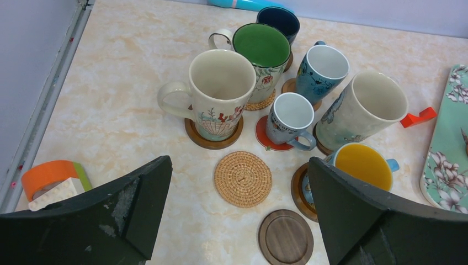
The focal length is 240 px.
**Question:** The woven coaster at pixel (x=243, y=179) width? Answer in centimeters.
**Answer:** 10.0 cm.

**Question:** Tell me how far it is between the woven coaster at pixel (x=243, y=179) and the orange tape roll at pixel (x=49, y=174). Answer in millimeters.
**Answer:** 279 mm.

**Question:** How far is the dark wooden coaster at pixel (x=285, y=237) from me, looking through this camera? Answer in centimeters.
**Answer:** 37.5 cm.

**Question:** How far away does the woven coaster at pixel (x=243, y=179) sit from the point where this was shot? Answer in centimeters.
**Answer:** 40.8 cm.

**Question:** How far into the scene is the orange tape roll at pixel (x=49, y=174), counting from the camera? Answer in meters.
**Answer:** 0.318 m.

